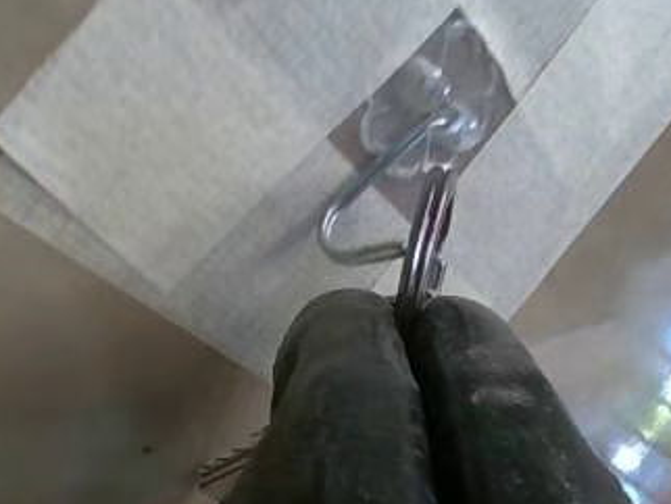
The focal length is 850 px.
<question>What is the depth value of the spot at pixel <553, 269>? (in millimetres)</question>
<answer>143 millimetres or so.</answer>
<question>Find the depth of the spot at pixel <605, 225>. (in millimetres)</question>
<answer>Depth: 145 millimetres.</answer>
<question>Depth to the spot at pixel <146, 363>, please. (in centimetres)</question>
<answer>The depth is 11.0 centimetres.</answer>
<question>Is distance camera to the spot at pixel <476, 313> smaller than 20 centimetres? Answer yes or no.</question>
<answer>yes</answer>
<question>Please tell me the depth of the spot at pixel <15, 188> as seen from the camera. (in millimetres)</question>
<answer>91 millimetres from the camera.</answer>
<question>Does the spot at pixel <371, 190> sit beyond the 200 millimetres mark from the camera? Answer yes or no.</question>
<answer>no</answer>
